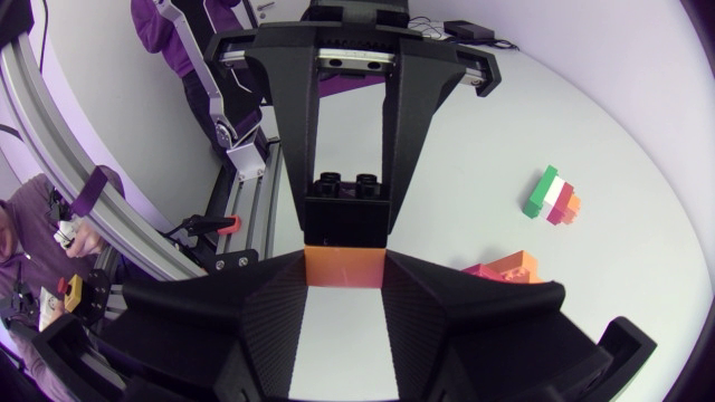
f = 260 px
- Which one's nearer, the spot at column 456, row 28 or the black brick at pixel column 348, row 195? Use a full sentence.
- Comparing the spot at column 456, row 28 with the black brick at pixel column 348, row 195, the nearer to the camera is the black brick at pixel column 348, row 195.
- Which one's nearer, the spot at column 340, row 189 or the spot at column 354, row 67? Use a full sentence.
- Comparing the spot at column 340, row 189 with the spot at column 354, row 67, the nearer to the camera is the spot at column 340, row 189.
- Which one's nearer, the spot at column 303, row 194 or the spot at column 133, row 240? Use a full sentence.
- Comparing the spot at column 303, row 194 with the spot at column 133, row 240, the nearer to the camera is the spot at column 303, row 194.
- Which one's nearer, the orange brick at pixel column 343, row 268 or the spot at column 318, row 393? Use a full sentence.
- Comparing the orange brick at pixel column 343, row 268 with the spot at column 318, row 393, the nearer to the camera is the orange brick at pixel column 343, row 268.
- Find the real distance, not the image one, between the black brick at pixel column 348, row 195 and the spot at column 370, row 47. Use a full sentence.
- Between the black brick at pixel column 348, row 195 and the spot at column 370, row 47, the distance is 77 millimeters.
- What's the z-distance of the spot at column 370, row 47 from the camera? Use a full sentence.
- The z-distance from the camera to the spot at column 370, row 47 is 114 millimeters.
- The spot at column 354, row 67 is how far from the orange brick at pixel column 343, row 268? Use a full sentence.
- As the crow flies, the orange brick at pixel column 343, row 268 to the spot at column 354, row 67 is 97 millimeters.
